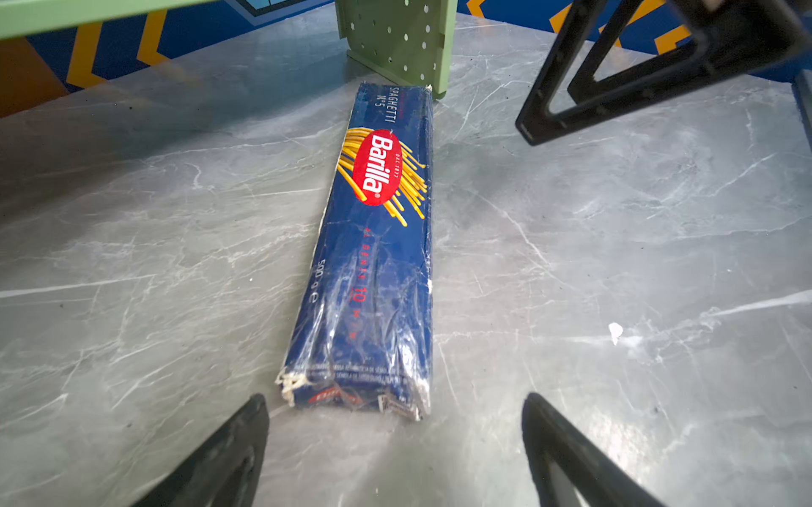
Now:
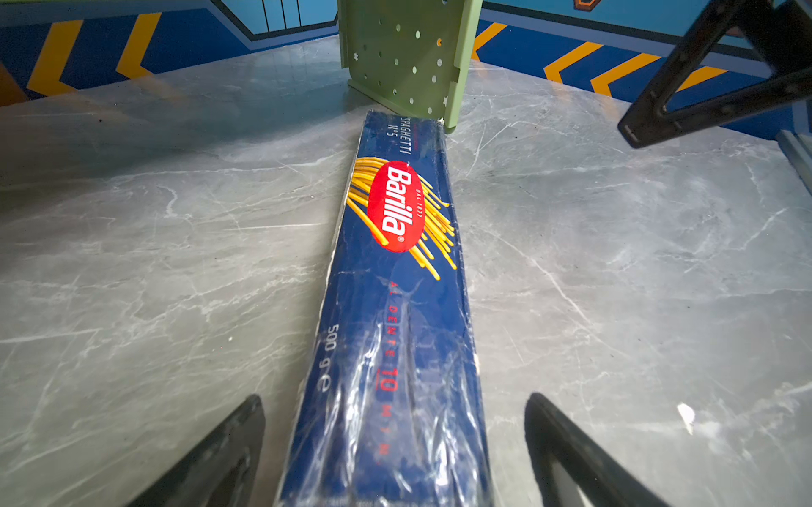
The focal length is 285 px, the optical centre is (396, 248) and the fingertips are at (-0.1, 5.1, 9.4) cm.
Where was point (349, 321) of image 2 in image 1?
[333, 257]
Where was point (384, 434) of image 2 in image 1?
[353, 326]
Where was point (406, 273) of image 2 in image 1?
[378, 222]
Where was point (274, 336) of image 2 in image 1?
[284, 277]
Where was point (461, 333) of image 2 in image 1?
[419, 265]
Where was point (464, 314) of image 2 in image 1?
[425, 251]
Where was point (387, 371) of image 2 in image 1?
[358, 289]
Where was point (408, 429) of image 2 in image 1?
[370, 324]
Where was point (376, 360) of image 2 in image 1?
[351, 282]
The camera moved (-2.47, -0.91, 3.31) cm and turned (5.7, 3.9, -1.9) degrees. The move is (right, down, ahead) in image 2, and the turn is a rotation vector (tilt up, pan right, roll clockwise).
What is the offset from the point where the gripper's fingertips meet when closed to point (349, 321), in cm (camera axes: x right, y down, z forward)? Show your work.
In image 1: (333, 257)
Lens distortion: small
Corrected for the turn = (333, 257) rotated by (-5.7, -3.9, 1.9) degrees = (311, 284)
Shift in x = 311 - 349 = -38 px
Pixels from centre = 311 - 396 = -85 px
Depth = (focal length · move right - pixels from centre · move ahead) / shift = (285 · (-2.47) - (-85) · 3.31) / (-38) = (-703.95 - (-281.35)) / (-38) = -422.6 / (-38) = 11.1 cm
Right of the camera = (x - centre x) · depth / focal length = (349 - 396) · 11.1 / 285 = -1.8 cm
Down from the camera = (y - centre y) · depth / focal length = (321 - 248) · 11.1 / 285 = 2.8 cm
From the fingertips = (right, down, depth) - fingertips = (-1.8, 2.8, 11.1) - (-0.1, 5.1, 9.4) = (-1.7, -2.3, 1.7) cm
Would closing now pinch that exact spot? no
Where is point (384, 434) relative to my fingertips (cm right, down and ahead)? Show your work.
In image 1: (353, 326)
Lens distortion: small
Corrected for the turn = (353, 326) rotated by (-5.7, -3.9, 1.9) degrees = (328, 357)
Shift in y = 357 - 434 = -77 px
Pixels from centre = 357 - 248 = 109 px
Depth = (focal length · move down - pixels from centre · move ahead) / shift = (285 · (-0.91) - 109 · 3.31) / (-77) = (-259.35 - 360.79) / (-77) = -620.14 / (-77) = 8.1 cm
Right of the camera ≈ -0.3 cm
Down from the camera ≈ 4.9 cm
From the fingertips = (right, down, depth) - fingertips = (-0.3, 4.9, 8.1) - (-0.1, 5.1, 9.4) = (-0.2, -0.2, -1.3) cm
Would closing now pinch that exact spot? yes
